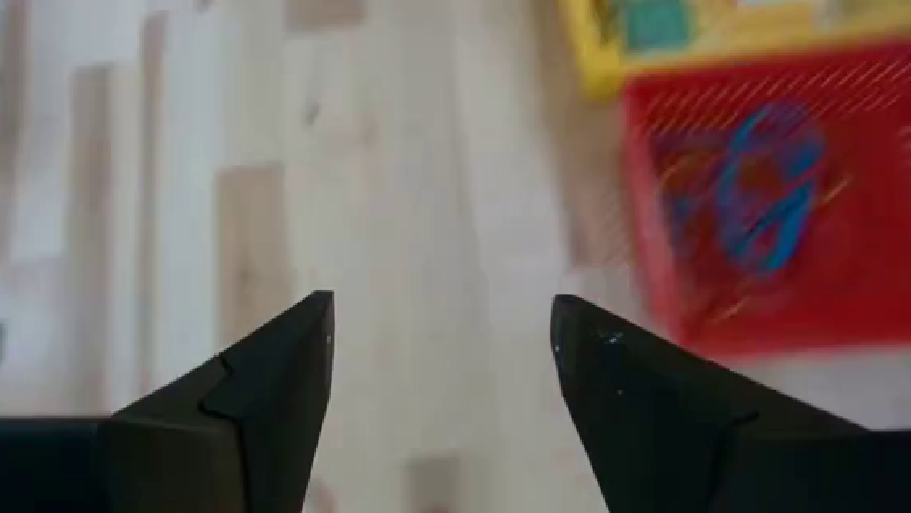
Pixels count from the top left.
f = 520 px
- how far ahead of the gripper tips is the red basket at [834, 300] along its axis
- Around 108 mm.
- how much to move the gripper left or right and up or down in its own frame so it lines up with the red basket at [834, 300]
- 184 mm right and 56 mm down.
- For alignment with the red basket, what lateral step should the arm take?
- 184 mm right.
